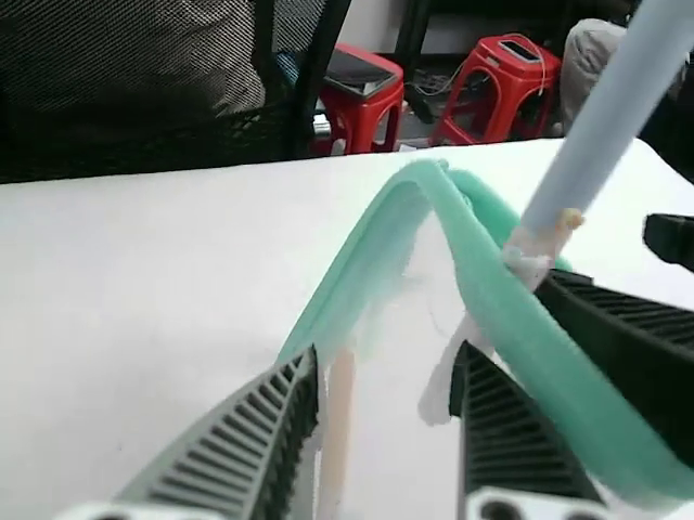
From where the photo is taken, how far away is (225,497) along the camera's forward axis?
79 mm

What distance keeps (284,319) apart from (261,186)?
15.2cm

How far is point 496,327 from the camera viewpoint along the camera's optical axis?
0.110 m

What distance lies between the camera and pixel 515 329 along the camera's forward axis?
0.106 meters

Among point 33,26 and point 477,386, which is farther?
point 33,26

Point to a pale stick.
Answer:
(335,423)

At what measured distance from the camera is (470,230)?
0.427 feet

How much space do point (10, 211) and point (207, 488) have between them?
39.4 centimetres

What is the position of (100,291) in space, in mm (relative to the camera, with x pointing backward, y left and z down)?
(-344, 173, 22)

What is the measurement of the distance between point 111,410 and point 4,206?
0.210 m

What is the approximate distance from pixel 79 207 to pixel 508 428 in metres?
0.401

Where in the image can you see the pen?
(607,120)

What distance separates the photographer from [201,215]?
41.2 cm

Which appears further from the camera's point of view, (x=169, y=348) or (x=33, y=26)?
(x=33, y=26)

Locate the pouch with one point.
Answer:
[434, 190]

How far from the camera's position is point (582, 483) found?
0.254 ft

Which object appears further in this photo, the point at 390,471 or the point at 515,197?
the point at 515,197

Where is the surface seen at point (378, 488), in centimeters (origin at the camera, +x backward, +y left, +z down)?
(-27.9, -1.8, 12.9)

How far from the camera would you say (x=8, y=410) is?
27.8 cm

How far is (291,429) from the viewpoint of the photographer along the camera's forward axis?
0.099 metres
